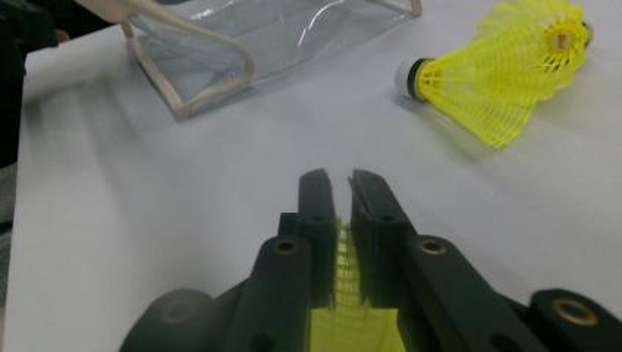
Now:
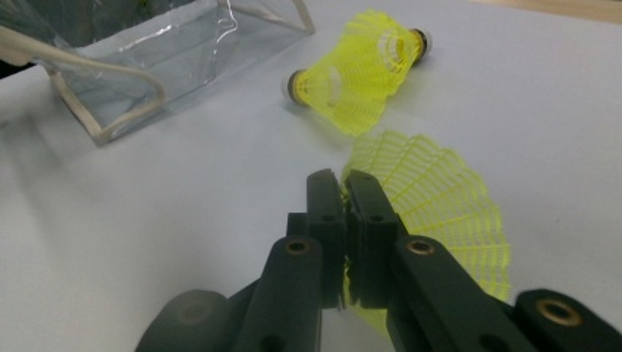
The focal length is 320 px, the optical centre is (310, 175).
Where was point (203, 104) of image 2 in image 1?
[293, 86]
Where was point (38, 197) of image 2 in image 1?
[113, 170]
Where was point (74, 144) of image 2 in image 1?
[150, 115]
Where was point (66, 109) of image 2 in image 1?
[143, 76]
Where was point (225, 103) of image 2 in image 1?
[320, 87]
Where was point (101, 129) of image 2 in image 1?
[183, 102]
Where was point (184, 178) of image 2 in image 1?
[276, 171]
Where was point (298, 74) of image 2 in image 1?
[424, 62]
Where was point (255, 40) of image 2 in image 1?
[350, 18]
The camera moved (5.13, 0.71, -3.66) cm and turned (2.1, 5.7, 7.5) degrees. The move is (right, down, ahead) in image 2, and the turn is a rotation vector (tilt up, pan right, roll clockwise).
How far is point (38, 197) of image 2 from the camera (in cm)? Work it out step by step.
Match in image 1: (113, 170)
Lens distortion: small
With the camera's turn undone = (113, 170) rotated by (-2.1, -5.7, -7.5) degrees = (68, 212)
Parallax in x = 68 − 38 = 30 px
Pixels from centre = 68 − 310 = -242 px
Depth = (focal length × move right − pixels from centre × move ahead) ÷ parallax = (320 × 5.13 − (-242) × (-3.66)) ÷ 30 = (1641.6 − 885.72) ÷ 30 = 755.88 ÷ 30 = 25.2 cm
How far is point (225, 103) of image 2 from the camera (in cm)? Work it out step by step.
Match in image 1: (320, 87)
Lens distortion: small
With the camera's turn undone = (320, 87) rotated by (-2.1, -5.7, -7.5) degrees = (278, 101)
Parallax in x = 278 − 225 = 53 px
Pixels from centre = 278 − 310 = -32 px
Depth = (focal length × move right − pixels from centre × move ahead) ÷ parallax = (320 × 5.13 − (-32) × (-3.66)) ÷ 53 = (1641.6 − 117.12) ÷ 53 = 1524.48 ÷ 53 = 28.8 cm
